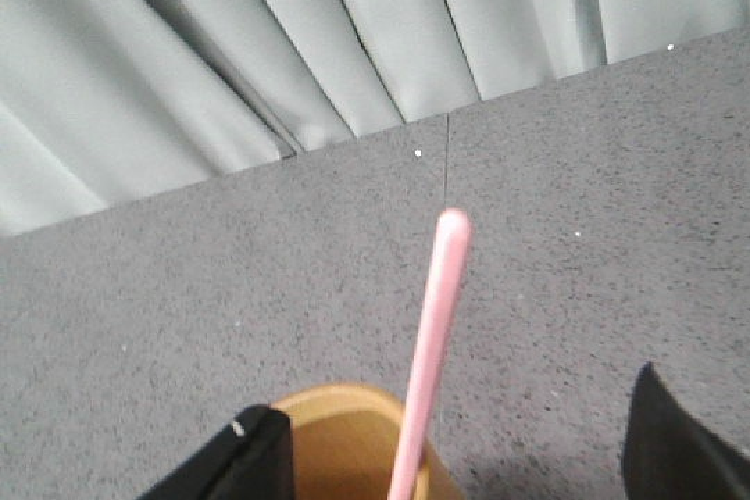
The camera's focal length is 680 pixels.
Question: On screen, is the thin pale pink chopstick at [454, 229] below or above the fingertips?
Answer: above

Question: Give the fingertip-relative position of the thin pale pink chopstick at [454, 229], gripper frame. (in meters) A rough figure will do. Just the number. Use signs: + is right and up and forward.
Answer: [0.00, 0.02, 0.04]

